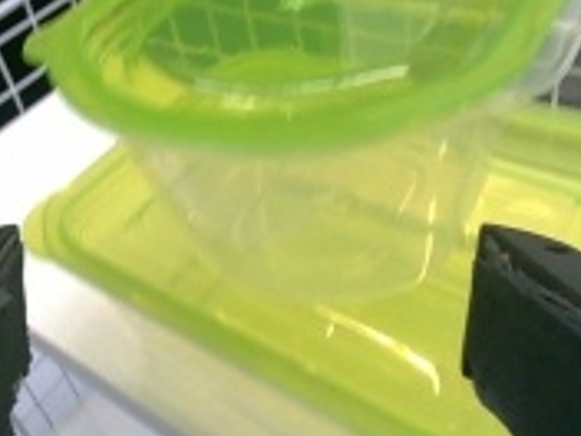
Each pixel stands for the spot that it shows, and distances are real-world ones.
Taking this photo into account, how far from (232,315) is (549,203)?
90mm

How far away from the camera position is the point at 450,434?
137 millimetres

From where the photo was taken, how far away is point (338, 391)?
145mm

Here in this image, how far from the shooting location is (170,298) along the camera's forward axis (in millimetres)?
171

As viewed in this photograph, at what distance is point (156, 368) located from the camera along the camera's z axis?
21.7 cm

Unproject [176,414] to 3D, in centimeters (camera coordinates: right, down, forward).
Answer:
(-3.3, 5.7, 20.4)

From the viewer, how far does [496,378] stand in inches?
3.82

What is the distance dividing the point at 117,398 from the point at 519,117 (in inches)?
5.65

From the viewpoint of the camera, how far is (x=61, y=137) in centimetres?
32.6

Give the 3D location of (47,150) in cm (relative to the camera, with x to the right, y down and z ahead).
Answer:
(-11.2, -3.1, 32.0)

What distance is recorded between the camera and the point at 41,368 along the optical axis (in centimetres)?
47.6

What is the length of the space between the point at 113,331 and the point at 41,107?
16.5cm

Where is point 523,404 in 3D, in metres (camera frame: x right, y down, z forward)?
(0.028, 0.023, 0.092)

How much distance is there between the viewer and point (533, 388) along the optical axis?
0.089 m

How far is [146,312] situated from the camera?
17.1cm
